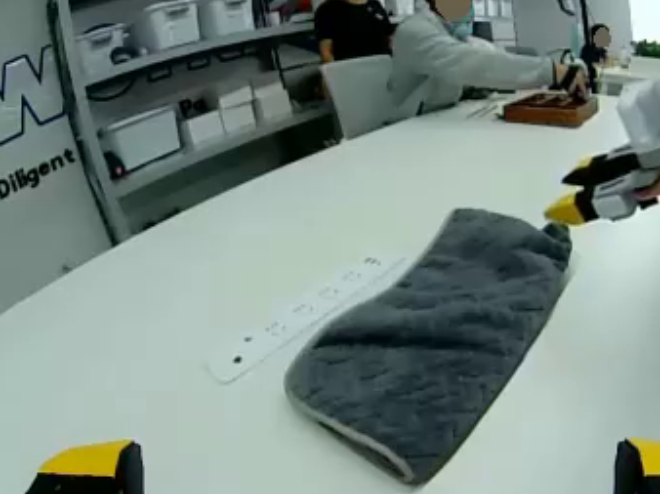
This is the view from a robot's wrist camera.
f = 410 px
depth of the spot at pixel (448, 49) about 123 centimetres
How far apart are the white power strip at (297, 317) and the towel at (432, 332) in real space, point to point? about 18 centimetres
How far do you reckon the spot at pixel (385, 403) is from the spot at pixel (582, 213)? about 26 centimetres
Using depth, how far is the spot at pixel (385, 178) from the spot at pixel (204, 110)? about 216 centimetres
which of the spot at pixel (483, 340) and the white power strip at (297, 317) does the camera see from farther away the white power strip at (297, 317)
